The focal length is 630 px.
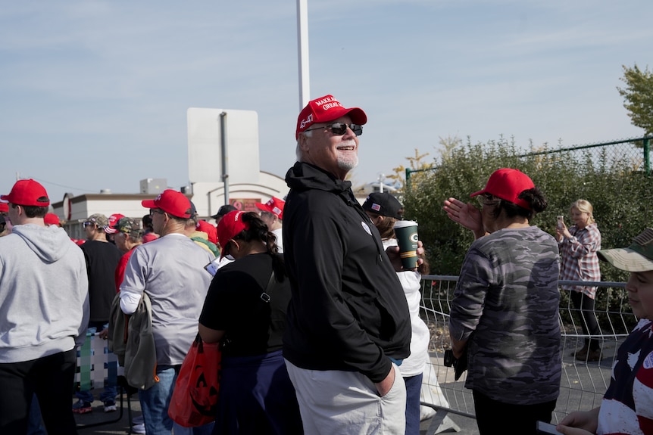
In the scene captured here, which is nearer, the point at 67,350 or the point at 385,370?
the point at 385,370

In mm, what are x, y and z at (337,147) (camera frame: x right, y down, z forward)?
(51, -325, 2900)

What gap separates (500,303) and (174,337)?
7.79 feet

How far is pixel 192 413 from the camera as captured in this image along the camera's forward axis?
11.5 ft

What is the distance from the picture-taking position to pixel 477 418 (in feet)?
11.2

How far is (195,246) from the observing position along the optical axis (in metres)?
4.71

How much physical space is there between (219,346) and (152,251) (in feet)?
4.21

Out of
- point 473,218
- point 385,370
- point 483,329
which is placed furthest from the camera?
point 473,218

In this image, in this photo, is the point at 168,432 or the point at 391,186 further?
the point at 391,186

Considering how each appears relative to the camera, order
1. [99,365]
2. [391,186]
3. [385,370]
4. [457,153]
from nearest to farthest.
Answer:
[385,370] → [99,365] → [457,153] → [391,186]

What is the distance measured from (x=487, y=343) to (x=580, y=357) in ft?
7.81

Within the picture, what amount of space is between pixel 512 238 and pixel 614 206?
276 inches

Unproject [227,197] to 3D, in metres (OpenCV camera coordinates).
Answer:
(-1.43, -0.29, 9.06)

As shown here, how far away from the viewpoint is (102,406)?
23.4ft

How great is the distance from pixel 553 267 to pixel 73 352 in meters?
3.24

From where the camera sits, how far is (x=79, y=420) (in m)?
6.59

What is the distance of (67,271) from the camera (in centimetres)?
437

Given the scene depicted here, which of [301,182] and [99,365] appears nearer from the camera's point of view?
[301,182]

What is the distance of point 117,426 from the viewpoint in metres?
6.38

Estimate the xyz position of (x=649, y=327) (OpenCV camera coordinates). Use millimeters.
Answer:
(1175, 402, 2285)

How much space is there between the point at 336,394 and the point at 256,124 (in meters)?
6.74

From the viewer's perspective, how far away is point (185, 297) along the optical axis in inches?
178

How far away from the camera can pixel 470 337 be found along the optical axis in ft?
10.9
